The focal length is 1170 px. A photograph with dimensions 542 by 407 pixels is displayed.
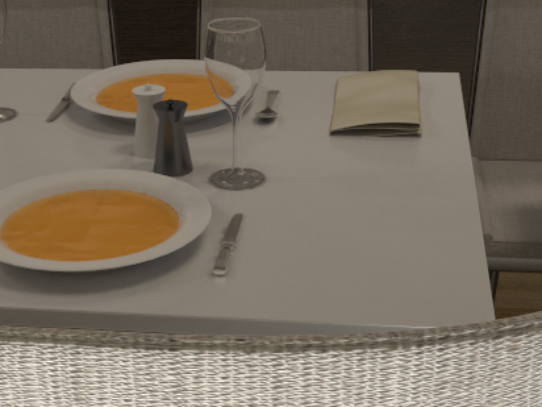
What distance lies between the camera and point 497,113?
100 inches

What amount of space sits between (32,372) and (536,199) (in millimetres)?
1829

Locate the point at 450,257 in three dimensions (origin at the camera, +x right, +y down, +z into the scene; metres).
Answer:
(0.22, 0.07, 1.46)

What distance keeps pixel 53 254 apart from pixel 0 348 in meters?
0.82

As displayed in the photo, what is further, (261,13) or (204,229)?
(261,13)

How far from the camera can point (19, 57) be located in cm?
259

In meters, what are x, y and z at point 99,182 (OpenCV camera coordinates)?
(-0.24, -0.03, 1.63)

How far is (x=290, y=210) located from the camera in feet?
5.24

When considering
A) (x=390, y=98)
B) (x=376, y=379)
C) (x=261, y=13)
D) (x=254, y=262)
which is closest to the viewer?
(x=376, y=379)

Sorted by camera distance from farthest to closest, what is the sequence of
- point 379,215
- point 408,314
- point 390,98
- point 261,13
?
1. point 261,13
2. point 390,98
3. point 379,215
4. point 408,314

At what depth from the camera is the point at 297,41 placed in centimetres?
253

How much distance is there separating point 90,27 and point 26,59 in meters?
0.16

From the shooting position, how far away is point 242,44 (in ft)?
5.19

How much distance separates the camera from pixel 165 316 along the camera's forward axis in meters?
1.33

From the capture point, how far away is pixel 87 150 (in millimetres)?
1815

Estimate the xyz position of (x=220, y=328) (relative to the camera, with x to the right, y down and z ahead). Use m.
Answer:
(-0.06, 0.14, 1.35)

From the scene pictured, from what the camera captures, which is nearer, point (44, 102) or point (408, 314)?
point (408, 314)

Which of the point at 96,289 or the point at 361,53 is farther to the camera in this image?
the point at 361,53

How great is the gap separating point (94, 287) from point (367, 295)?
1.07 feet

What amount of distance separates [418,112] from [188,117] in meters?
0.37

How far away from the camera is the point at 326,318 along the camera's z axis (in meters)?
1.32

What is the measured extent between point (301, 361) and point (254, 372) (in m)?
0.03

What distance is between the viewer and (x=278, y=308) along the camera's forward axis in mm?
1342
